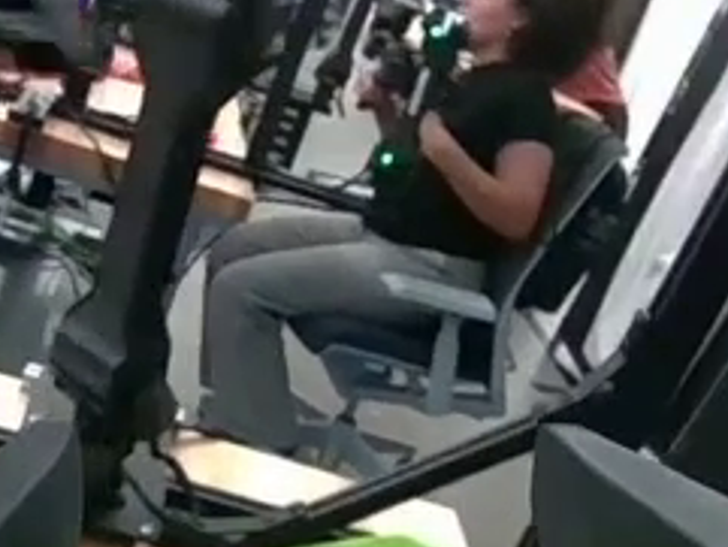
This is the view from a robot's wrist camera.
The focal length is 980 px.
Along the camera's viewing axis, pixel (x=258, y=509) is 0.8 m out.
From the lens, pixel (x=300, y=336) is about 2.1 m away.
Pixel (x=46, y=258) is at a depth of 2.8 m.
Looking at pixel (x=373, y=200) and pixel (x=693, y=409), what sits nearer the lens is pixel (x=373, y=200).
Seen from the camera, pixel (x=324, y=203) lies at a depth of 2.0 m.
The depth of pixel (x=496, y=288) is 2.0 m.
